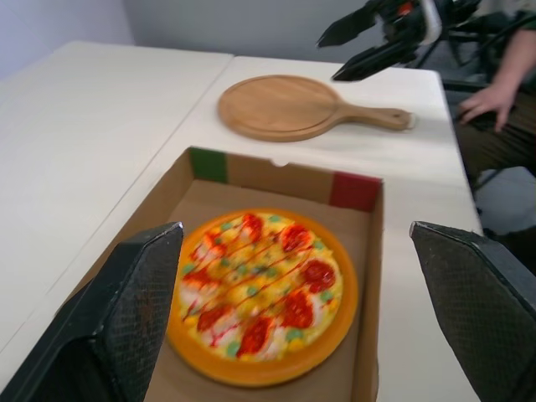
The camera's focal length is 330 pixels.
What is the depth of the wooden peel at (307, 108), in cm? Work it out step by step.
Physical span ≈ 25.7 cm
Edge pixels: (219, 108), (389, 108)
Span in pixels = 389 − 219 = 170 px
Distance from the camera = focal length × physical span / span in pixels = 330 × 25.7 / 170 = 49.9 cm
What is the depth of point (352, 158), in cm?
42.5
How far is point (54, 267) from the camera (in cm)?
31.3
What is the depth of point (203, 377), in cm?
24.0
